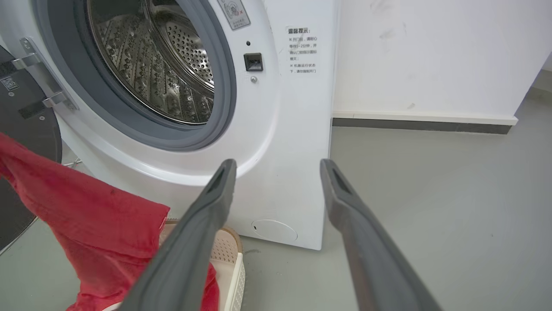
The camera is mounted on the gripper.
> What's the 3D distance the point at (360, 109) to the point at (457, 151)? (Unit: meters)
0.384 m
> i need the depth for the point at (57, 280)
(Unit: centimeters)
57.4 cm, roughly.
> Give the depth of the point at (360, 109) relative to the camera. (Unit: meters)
Approximately 0.890 m.
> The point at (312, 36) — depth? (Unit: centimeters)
21.8 cm from the camera.
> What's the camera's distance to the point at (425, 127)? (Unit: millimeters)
Roughly 858 mm.
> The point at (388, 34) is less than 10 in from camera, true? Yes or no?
no
